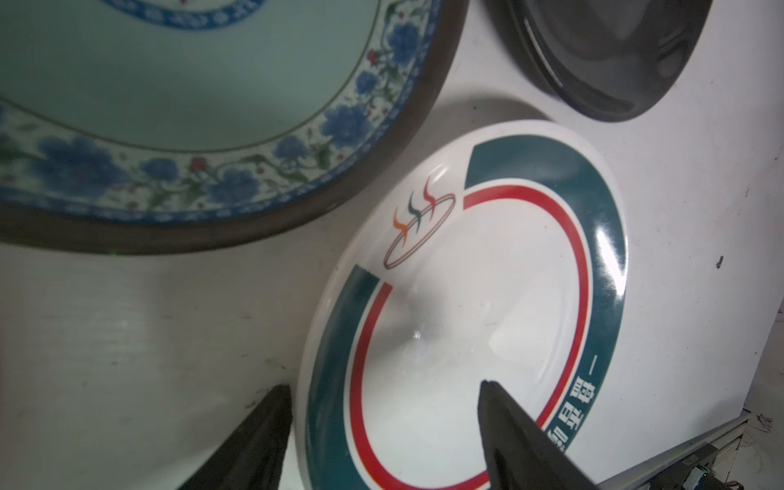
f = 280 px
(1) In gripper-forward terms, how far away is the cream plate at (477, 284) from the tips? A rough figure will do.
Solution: Around 0.04 metres
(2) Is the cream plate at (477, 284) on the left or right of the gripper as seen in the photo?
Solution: Right
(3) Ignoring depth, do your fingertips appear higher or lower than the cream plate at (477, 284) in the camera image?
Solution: Lower
